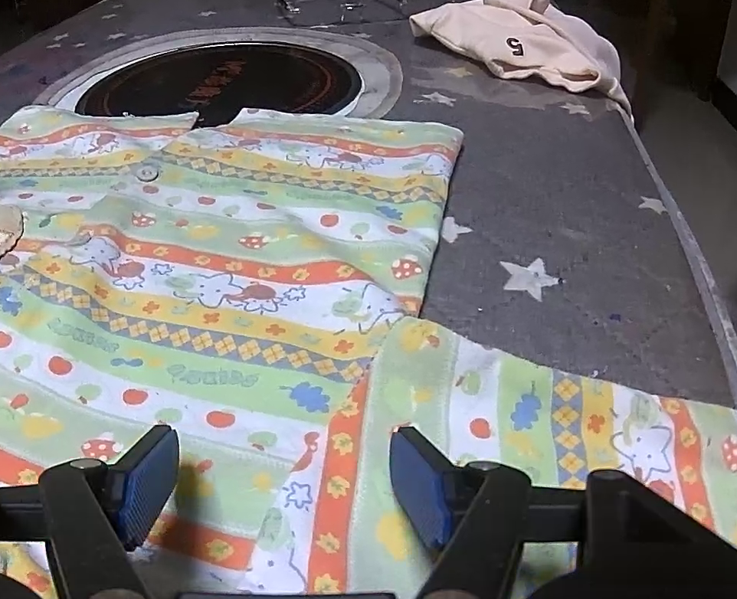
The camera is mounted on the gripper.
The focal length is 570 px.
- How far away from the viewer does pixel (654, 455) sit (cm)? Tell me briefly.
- I'd say 18.1 cm.
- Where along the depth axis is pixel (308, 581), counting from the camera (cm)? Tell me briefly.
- Approximately 14.3 cm.
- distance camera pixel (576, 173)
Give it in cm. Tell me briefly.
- About 34.2 cm from the camera.
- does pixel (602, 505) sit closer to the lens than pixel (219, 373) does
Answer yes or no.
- Yes.
